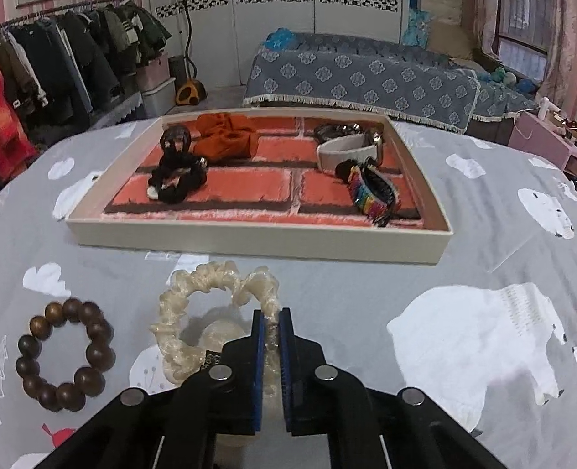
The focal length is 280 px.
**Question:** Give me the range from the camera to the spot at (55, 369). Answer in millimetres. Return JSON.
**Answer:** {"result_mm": 135}

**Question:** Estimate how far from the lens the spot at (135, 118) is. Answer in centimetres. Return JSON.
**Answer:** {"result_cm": 207.9}

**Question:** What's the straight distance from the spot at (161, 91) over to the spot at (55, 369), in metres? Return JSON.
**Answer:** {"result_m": 2.998}

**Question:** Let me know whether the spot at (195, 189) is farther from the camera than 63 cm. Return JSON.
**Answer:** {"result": false}

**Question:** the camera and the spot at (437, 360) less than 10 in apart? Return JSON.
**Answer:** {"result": true}

